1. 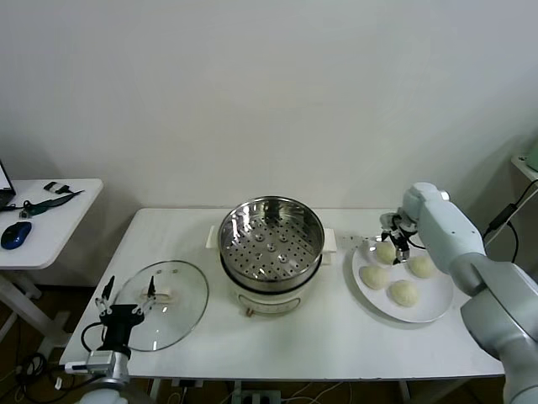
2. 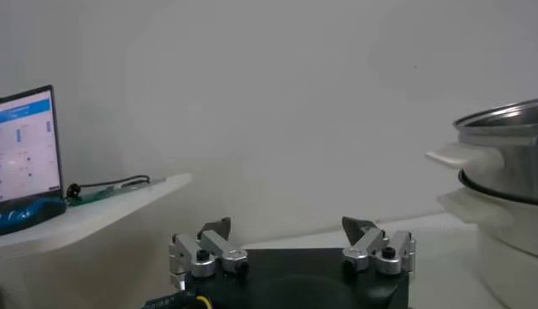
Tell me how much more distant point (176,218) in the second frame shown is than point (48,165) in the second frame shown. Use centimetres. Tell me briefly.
The gap is 14.1cm.
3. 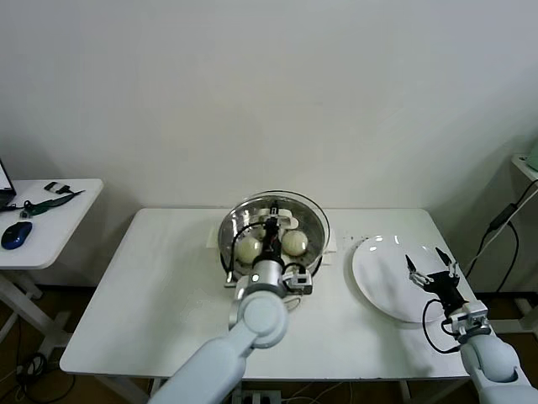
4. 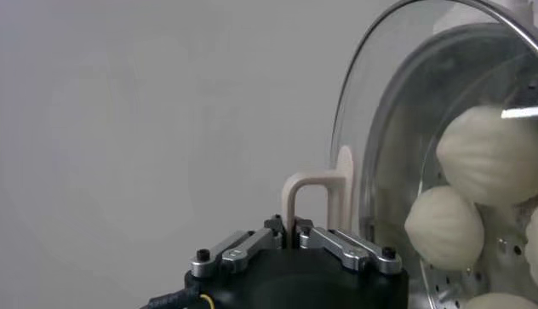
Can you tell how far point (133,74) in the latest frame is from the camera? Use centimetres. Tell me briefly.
Close to 52.9cm.
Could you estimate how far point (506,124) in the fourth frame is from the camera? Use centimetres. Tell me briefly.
The camera is 19.6cm from point (506,124) in the fourth frame.
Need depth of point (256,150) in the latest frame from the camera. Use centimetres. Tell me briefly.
Roughly 52.1cm from the viewpoint.
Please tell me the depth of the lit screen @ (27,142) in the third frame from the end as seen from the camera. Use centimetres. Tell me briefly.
About 61.3cm from the camera.
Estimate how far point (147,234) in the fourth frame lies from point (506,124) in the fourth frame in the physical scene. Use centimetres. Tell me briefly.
Around 55.5cm.
